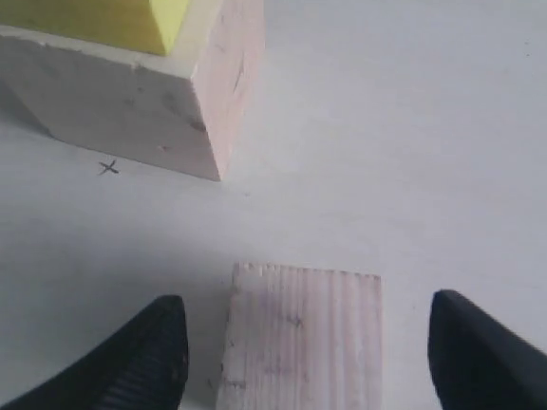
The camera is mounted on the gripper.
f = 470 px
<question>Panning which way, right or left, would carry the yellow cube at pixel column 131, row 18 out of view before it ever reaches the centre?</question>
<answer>Right.</answer>
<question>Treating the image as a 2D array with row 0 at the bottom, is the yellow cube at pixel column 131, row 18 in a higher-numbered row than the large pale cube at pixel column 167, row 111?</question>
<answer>Yes.</answer>
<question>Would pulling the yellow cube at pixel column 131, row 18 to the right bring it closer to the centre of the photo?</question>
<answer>Yes.</answer>
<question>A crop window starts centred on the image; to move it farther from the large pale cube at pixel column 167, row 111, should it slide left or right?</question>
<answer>Right.</answer>
